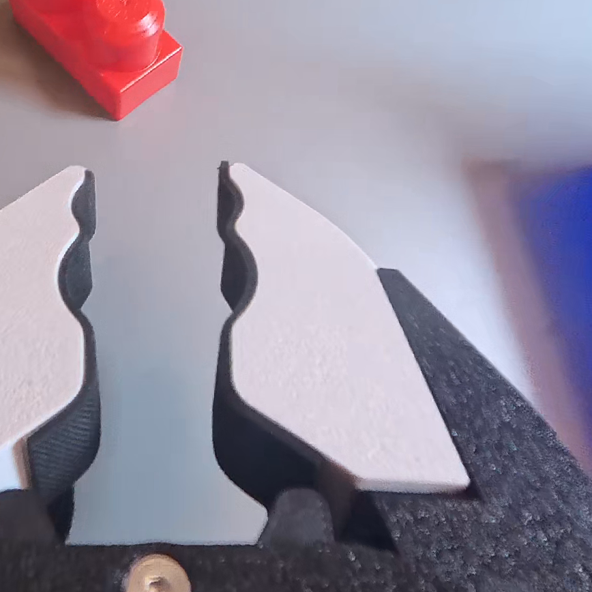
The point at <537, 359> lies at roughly 0.22 metres from the camera.
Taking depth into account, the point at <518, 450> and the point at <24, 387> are 0.06 metres apart.
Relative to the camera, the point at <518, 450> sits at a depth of 0.08 metres.
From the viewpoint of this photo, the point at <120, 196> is 0.18 metres away.
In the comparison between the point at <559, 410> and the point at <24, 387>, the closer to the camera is the point at <24, 387>.
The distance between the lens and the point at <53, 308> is 0.08 metres.
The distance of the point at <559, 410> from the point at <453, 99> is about 0.12 metres.
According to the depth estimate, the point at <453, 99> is 0.24 metres from the camera.
